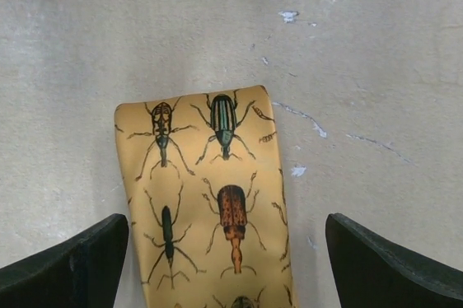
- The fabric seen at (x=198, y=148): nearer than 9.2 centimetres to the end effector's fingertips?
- Yes.
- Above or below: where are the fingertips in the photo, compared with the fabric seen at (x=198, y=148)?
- Below.
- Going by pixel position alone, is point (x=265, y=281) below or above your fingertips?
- Below.
